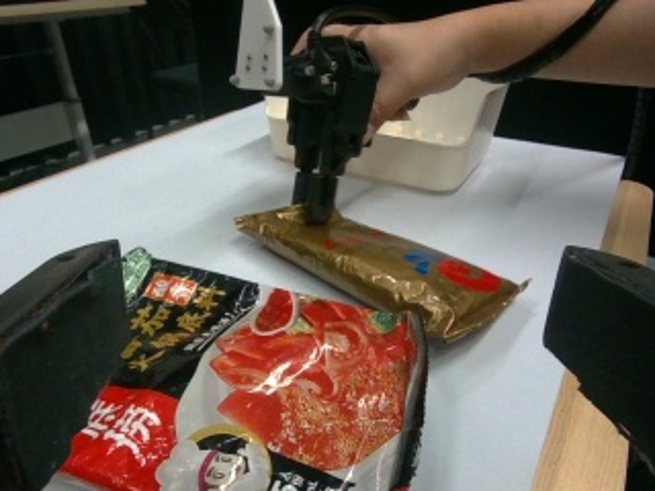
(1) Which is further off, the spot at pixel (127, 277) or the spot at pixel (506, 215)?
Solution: The spot at pixel (506, 215) sits farther back.
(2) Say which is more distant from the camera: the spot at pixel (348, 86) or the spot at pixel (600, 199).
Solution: That's the spot at pixel (600, 199).
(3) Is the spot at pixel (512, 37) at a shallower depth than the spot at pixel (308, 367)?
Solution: nope
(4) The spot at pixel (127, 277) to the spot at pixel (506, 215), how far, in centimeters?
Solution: Best guess: 31.6 centimetres.
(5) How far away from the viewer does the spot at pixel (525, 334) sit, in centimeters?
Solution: Somewhere near 27.6 centimetres.
